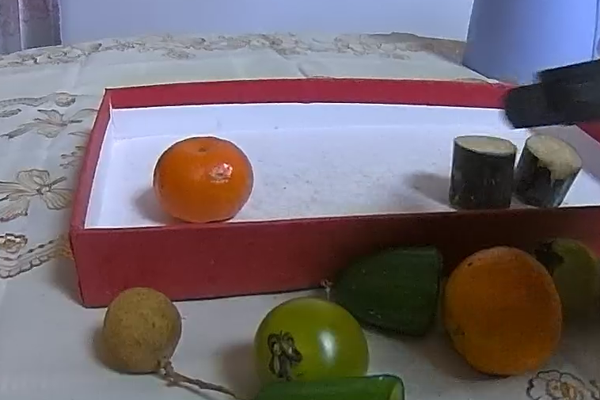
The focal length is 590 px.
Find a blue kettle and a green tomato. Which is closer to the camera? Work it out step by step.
Blue kettle: at (538, 14), depth ≈ 54.7 cm
Green tomato: at (305, 340), depth ≈ 16.4 cm
Comparison: 16.4 < 54.7
Answer: green tomato
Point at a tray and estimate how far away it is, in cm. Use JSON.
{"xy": [349, 161], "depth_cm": 34.7}
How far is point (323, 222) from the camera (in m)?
0.21
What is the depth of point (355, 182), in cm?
32.2
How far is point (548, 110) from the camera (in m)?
0.19
